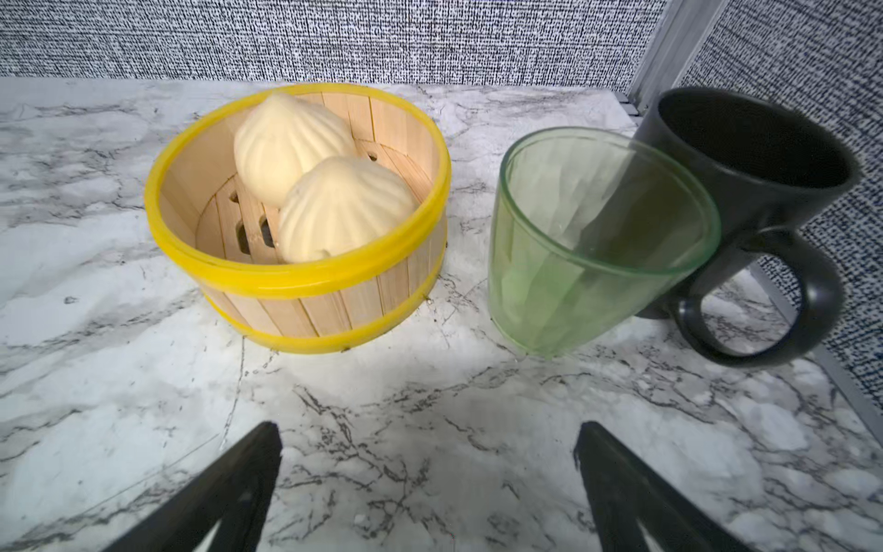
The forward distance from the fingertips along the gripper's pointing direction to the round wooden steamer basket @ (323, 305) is 60 millimeters.
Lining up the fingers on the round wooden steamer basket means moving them 52 millimeters left and 8 millimeters up.
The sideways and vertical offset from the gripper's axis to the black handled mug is 180 millimeters right and 60 millimeters up.
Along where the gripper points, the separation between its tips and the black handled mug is 109 millimeters.
